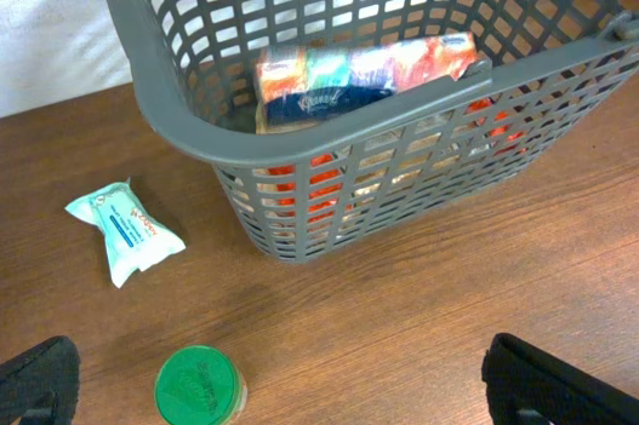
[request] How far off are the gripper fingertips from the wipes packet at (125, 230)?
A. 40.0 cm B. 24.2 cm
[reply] A
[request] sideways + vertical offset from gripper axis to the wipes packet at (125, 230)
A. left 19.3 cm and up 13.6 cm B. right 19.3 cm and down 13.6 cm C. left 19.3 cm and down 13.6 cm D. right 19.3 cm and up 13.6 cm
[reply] C
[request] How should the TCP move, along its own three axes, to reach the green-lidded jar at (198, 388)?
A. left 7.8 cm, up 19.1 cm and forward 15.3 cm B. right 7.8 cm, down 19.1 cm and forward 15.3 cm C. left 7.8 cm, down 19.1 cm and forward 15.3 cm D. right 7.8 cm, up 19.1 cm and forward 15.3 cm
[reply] C
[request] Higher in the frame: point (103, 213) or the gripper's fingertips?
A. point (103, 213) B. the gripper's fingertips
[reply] A
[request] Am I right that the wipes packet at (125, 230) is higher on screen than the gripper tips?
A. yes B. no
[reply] A
